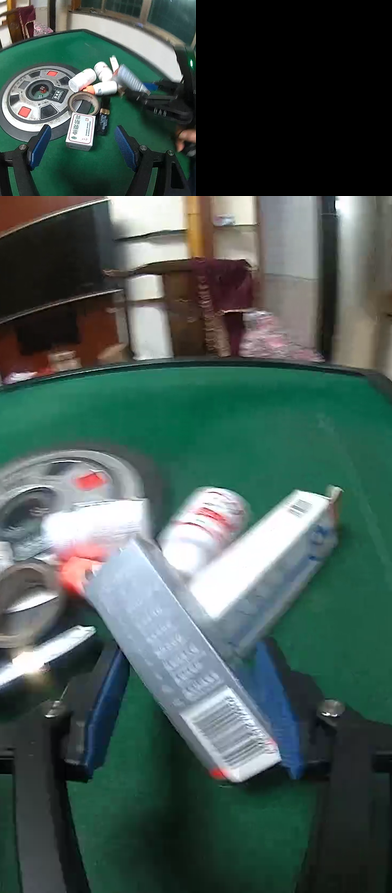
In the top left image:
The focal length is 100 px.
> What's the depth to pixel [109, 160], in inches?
Roughly 5.6 in.
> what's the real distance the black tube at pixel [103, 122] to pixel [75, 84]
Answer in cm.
About 9.0 cm.
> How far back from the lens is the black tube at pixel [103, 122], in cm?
Depth: 16.5 cm.
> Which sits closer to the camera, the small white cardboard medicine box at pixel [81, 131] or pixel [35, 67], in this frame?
The small white cardboard medicine box at pixel [81, 131], I think.
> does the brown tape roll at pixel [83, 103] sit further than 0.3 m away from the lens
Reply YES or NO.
NO
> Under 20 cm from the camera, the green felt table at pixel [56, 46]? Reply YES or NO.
NO
